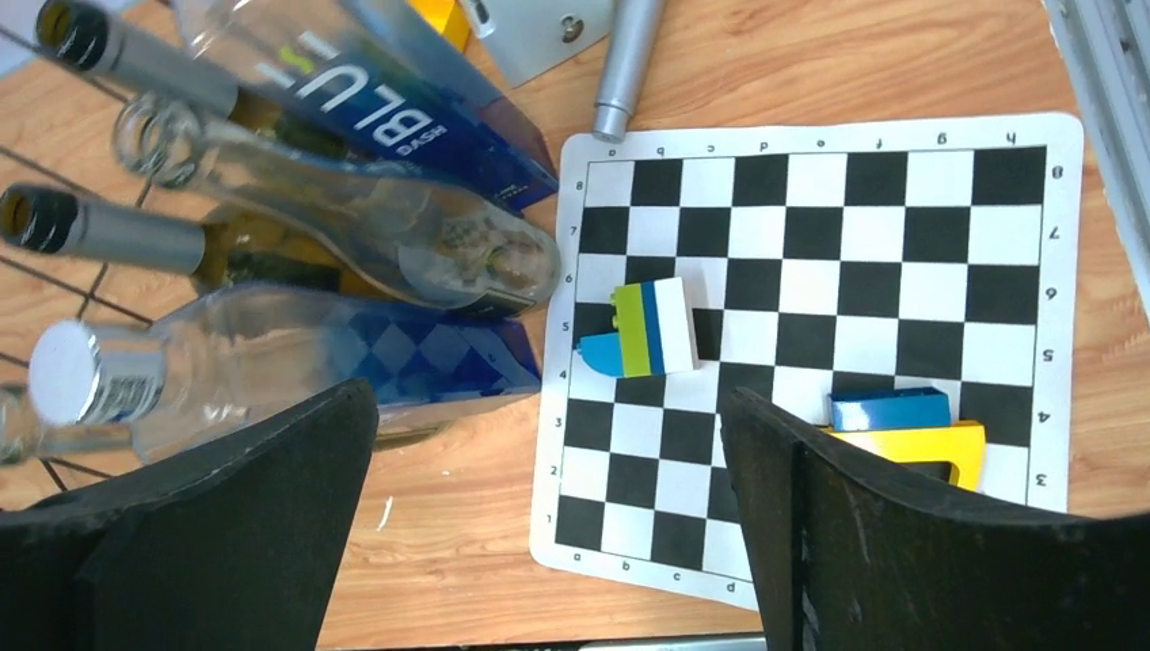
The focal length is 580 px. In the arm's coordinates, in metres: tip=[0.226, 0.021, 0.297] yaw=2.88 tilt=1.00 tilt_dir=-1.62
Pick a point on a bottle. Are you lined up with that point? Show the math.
Bottle: at (421, 236)
Going straight down, the gripper lands at: (689, 379)
Error right in the picture ~ -0.115 m
Error up in the picture ~ 0.076 m
Picture right, in the arm's axes = (cos(yaw), sin(yaw)) = (cos(2.88), sin(2.88)) = (-0.966, 0.259)
Picture up, in the arm's axes = (-sin(yaw), cos(yaw)) = (-0.259, -0.966)
Move = error right * picture right + error up * picture up = -0.115 * (-0.966, 0.259) + 0.076 * (-0.259, -0.966) = (0.091, -0.103) m
Goal = tip + move = (0.226, 0.021) + (0.091, -0.103) = (0.317, -0.082) m
Length of the move = sqrt(0.091**2 + (-0.103)**2) = 0.137 m
Lined up (within 0.02 m)? 0.137 >= 0.02, so no
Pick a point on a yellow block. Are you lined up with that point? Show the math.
Yellow block: at (952, 444)
Going straight down, the gripper lands at: (689, 379)
Error right in the picture ~ 0.154 m
Error up in the picture ~ -0.038 m
Picture right, in the arm's axes = (cos(yaw), sin(yaw)) = (cos(2.88), sin(2.88)) = (-0.966, 0.259)
Picture up, in the arm's axes = (-sin(yaw), cos(yaw)) = (-0.259, -0.966)
Move = error right * picture right + error up * picture up = 0.154 * (-0.966, 0.259) + (-0.038) * (-0.259, -0.966) = (-0.139, 0.077) m
Goal = tip + move = (0.226, 0.021) + (-0.139, 0.077) = (0.087, 0.098) m
Length of the move = sqrt((-0.139)**2 + 0.077**2) = 0.159 m
Lined up (within 0.02 m)? 0.159 >= 0.02, so no
